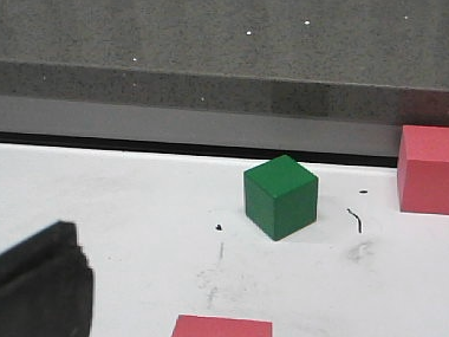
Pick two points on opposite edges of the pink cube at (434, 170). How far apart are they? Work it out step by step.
Actual span: about 8.1 cm
Edge pixels: (432, 213), (438, 127)
Apparent span = sqrt((438 - 432)^2 + (213 - 127)^2) = 86 px
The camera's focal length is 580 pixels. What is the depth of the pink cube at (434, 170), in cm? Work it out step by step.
Distance = focal length * actual span / apparent span = 580 * 8.1 / 86 = 54.6 cm
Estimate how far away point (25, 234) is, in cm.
50.0
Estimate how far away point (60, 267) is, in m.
0.09
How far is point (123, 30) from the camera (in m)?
0.64
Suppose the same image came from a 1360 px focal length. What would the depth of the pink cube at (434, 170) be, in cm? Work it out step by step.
Distance = focal length * actual span / apparent span = 1360 * 8.1 / 86 = 128.1 cm
